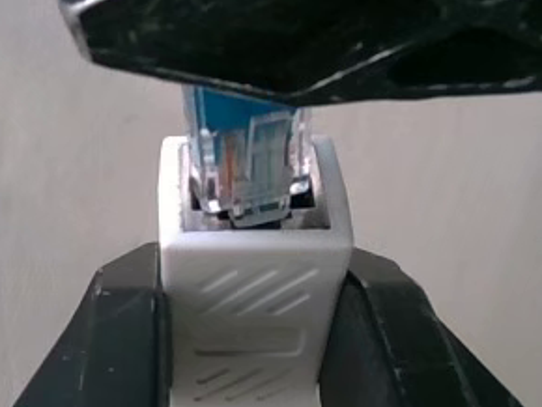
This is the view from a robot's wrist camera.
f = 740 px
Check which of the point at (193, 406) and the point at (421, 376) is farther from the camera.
The point at (193, 406)

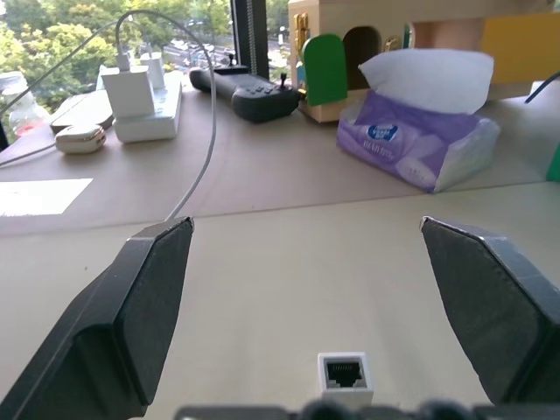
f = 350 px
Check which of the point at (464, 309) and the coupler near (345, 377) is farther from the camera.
The coupler near (345, 377)

